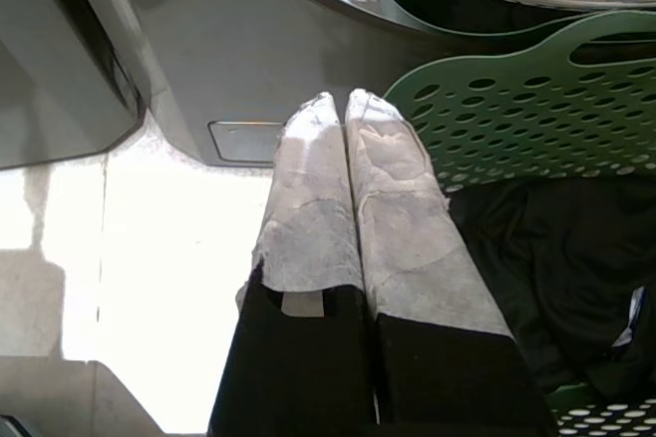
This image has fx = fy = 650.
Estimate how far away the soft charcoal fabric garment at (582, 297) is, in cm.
60.8
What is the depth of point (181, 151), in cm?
70.4
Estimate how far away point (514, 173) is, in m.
0.630
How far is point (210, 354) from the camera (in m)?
0.648
